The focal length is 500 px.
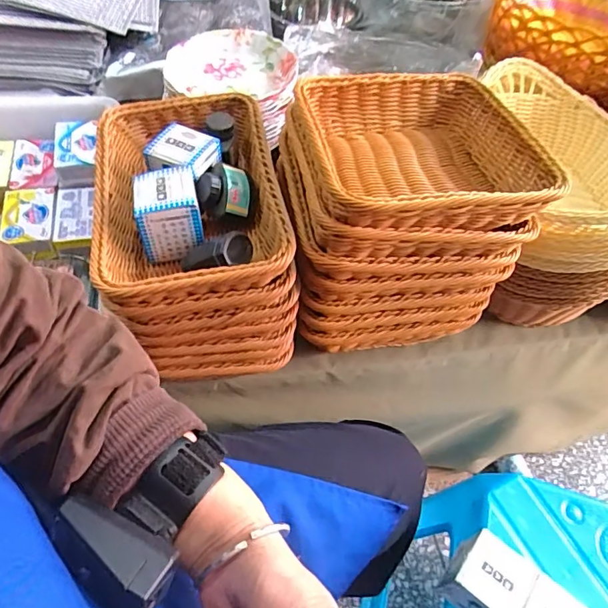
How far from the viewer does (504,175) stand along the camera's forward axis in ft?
1.816

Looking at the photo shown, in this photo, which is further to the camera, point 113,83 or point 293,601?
point 113,83

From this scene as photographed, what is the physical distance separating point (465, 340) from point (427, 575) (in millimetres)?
502

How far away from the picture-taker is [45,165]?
2.301 ft

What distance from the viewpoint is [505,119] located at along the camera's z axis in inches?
21.99

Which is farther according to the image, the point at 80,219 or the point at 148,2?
the point at 148,2

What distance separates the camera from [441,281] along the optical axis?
20.90 inches

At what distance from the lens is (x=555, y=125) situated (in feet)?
2.417

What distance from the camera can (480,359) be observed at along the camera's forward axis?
0.687 metres

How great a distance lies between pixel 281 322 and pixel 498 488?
0.979 ft

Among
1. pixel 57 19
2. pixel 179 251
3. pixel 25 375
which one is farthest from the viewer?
pixel 57 19

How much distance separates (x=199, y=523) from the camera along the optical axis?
28.2cm

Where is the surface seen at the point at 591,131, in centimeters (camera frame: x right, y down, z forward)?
(41.0, -24.6, 71.5)

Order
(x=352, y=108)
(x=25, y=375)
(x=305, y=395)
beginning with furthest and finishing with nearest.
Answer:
(x=305, y=395) → (x=352, y=108) → (x=25, y=375)

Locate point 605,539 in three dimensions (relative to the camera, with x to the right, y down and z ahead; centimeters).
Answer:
(31.6, 24.7, 52.4)

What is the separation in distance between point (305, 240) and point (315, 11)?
83.6cm

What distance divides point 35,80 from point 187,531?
0.725 meters

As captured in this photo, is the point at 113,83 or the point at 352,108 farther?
the point at 113,83

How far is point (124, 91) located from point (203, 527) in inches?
27.97

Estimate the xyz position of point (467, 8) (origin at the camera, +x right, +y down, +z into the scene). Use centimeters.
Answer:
(28.5, -51.5, 87.1)

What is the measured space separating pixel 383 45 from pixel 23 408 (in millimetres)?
887

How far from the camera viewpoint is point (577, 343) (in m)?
0.720

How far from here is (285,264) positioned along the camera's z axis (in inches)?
17.52
